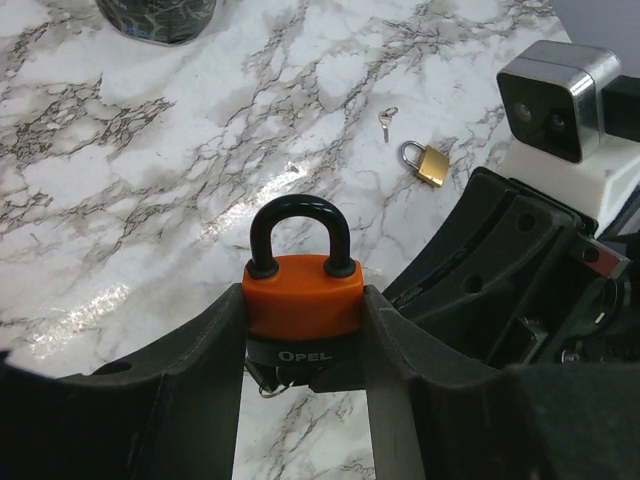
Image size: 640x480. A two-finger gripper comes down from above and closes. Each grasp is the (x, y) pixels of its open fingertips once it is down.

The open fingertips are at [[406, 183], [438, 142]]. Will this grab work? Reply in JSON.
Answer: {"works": true}

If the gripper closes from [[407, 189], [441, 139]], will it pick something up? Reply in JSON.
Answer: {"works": true}

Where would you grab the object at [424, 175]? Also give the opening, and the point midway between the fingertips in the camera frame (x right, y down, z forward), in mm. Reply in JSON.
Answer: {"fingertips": [[412, 184], [429, 140]], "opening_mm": 59, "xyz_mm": [106, -90, 424]}

